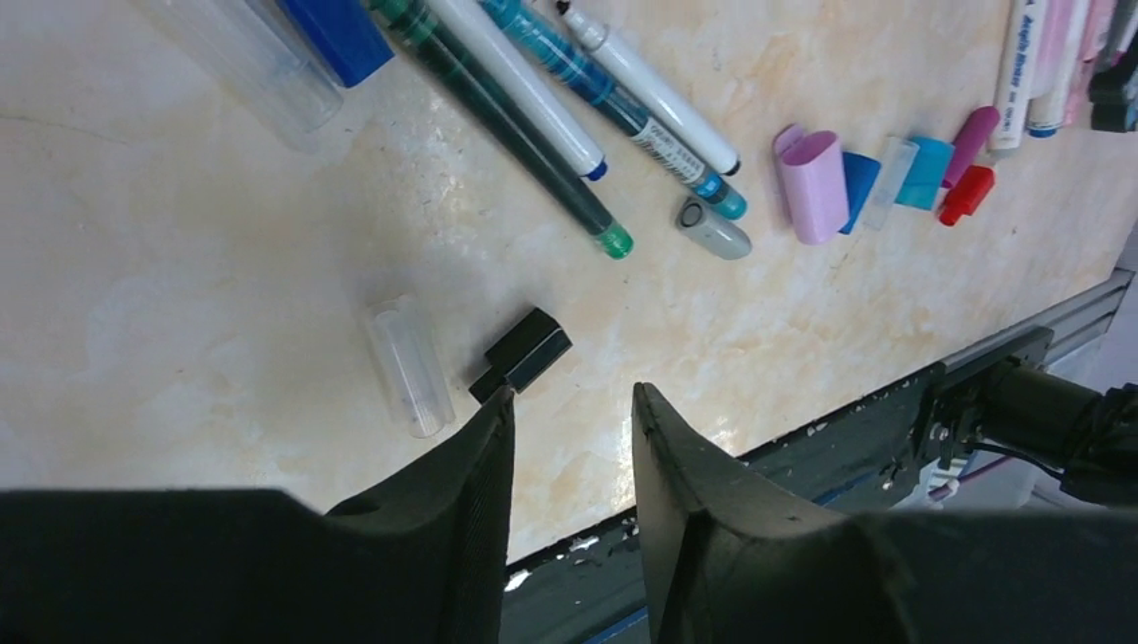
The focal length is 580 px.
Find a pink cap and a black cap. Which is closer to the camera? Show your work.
Pink cap: pixel (811, 184), depth: about 21.1 cm
Black cap: pixel (521, 354), depth: about 17.3 cm
Depths: 17.3 < 21.1
Closer to the camera: black cap
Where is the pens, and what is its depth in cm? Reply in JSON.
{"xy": [537, 128], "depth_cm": 15.2}
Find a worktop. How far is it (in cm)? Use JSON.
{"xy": [161, 269], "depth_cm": 12.2}
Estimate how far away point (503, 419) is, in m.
0.12
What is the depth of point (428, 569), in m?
0.05
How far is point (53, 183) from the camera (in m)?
0.11
